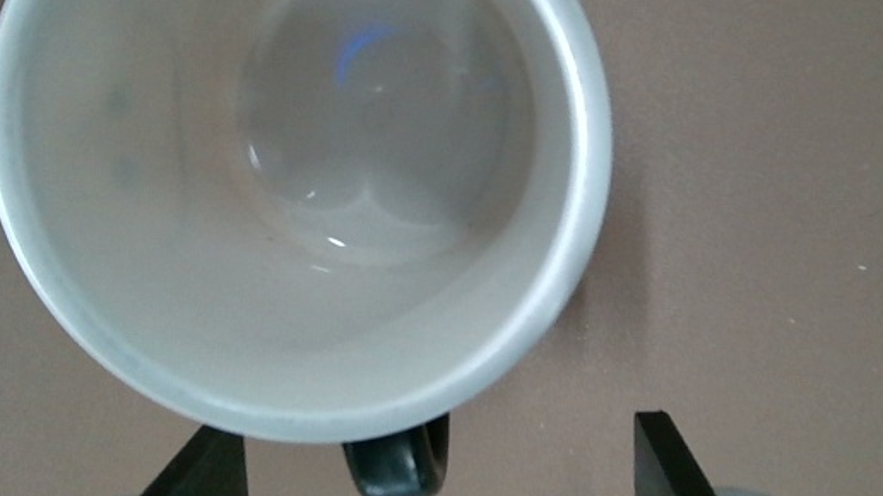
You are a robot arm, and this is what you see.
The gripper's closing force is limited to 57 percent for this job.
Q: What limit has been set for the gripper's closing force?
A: The closing force is limited to 57 percent.
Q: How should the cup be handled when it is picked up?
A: It should be grasped gently but securely by its handle and kept upright in case it contains any liquid.
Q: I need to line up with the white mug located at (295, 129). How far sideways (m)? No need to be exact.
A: 0.04m to the left or so.
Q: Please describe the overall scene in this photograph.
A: A mug is seen from above on a plain brownish surface, with its open top facing the camera and its handle towards the bottom of the view. Two dark gripper fingers are visible along the lower edge, one on each side of the handle.
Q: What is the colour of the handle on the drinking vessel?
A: The handle is black.
